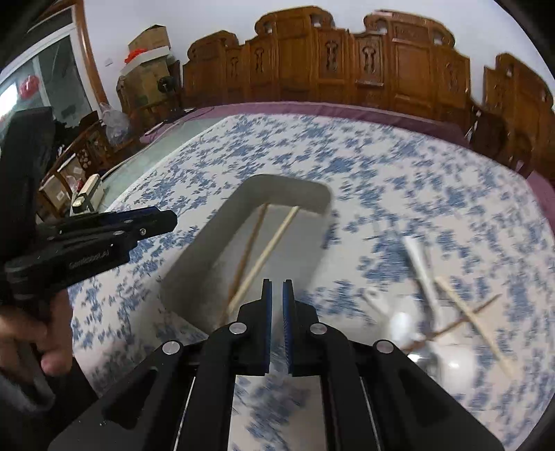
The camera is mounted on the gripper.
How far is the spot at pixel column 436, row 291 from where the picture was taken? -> I'd say 0.19 metres.
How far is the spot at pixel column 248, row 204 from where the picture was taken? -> I'd say 0.30 metres.
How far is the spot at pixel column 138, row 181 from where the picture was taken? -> I'd say 0.48 metres.
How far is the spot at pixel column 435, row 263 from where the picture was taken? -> I'd say 0.21 metres.
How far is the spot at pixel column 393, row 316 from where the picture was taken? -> I'd say 0.18 metres.
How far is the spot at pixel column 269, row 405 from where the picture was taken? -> I'd say 0.15 metres.
